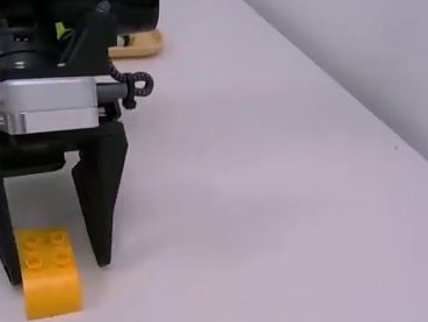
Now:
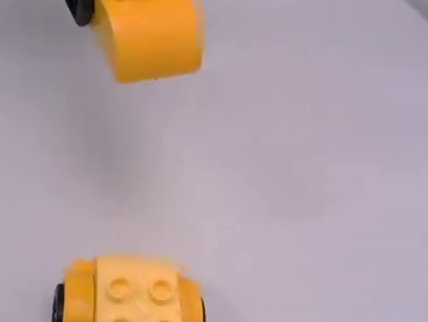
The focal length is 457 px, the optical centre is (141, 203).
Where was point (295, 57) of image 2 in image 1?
[222, 142]
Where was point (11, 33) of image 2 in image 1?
out of view
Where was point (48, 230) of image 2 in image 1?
out of view
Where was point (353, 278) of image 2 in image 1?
out of view
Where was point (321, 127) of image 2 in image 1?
[242, 207]
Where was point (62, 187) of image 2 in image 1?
out of view
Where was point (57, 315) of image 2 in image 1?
out of view
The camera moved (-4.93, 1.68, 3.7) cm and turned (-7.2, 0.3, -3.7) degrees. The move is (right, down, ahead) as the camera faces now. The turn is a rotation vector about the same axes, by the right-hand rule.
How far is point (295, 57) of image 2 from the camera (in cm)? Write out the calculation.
In image 1: (222, 142)
Lens distortion: small
With the camera's turn undone = (222, 142) rotated by (7.2, -0.3, 3.7) degrees = (227, 88)
Parallax in x = 227 - 295 = -68 px
Pixels from centre = 227 - 141 = 86 px
Depth = (focal length · move right - pixels from centre · move ahead) / parallax = (457 · (-4.93) - 86 · 3.7) / (-68) = (-2253.01 - 318.2) / (-68) = -2571.21 / (-68) = 37.8 cm
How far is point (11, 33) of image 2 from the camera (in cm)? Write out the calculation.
In image 1: out of view, so can't triangulate
Depth by eye ≈ 31.6 cm
